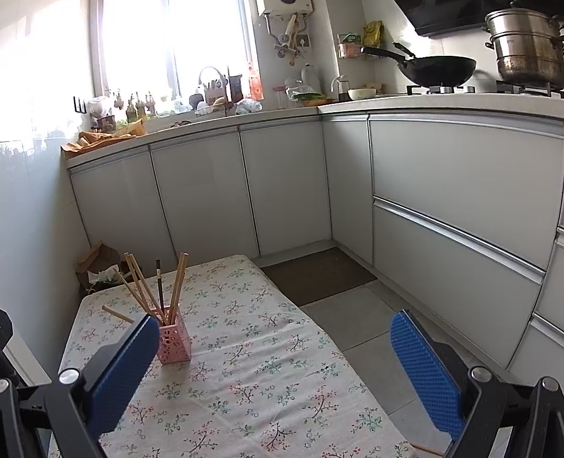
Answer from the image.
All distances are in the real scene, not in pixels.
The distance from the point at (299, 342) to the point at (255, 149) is 932 millimeters.
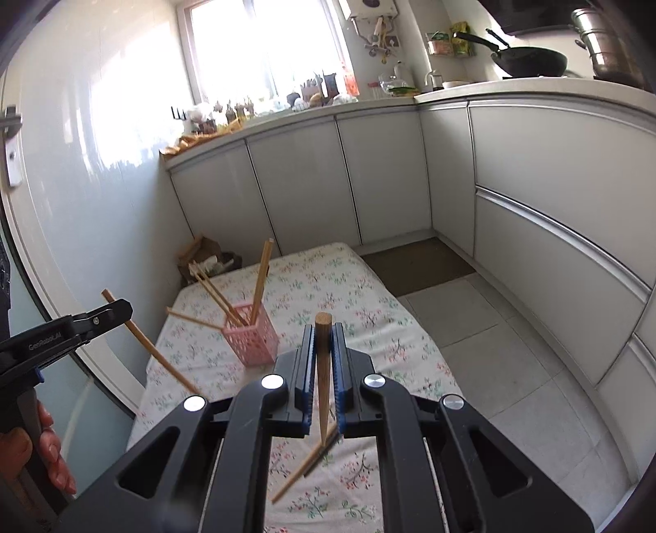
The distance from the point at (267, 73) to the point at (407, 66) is 928 millimeters.
